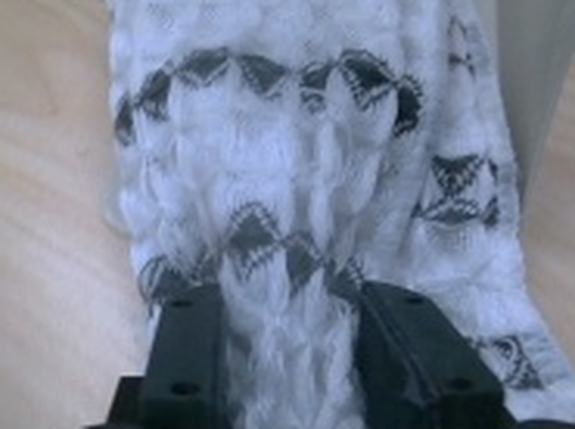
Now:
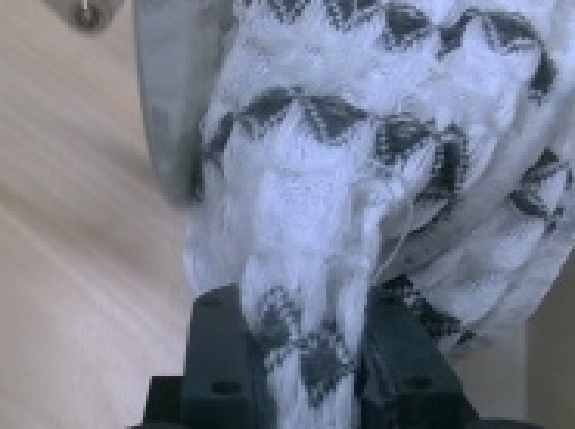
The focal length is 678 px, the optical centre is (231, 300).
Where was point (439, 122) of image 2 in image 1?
moved
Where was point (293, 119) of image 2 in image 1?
moved
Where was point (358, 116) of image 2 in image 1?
moved
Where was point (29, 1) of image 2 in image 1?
out of view
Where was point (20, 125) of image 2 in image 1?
out of view
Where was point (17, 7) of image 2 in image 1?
out of view
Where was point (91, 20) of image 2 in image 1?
out of view
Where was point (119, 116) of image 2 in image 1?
out of view
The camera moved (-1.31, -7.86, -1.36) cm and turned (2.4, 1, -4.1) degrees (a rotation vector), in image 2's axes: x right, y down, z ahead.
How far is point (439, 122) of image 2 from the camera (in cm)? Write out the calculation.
Same point in image 1: it moved, so can't triangulate
Estimated depth ≈ 9.3 cm
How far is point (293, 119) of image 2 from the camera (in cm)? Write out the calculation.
Same point in image 1: it moved, so can't triangulate
Estimated depth ≈ 9.4 cm
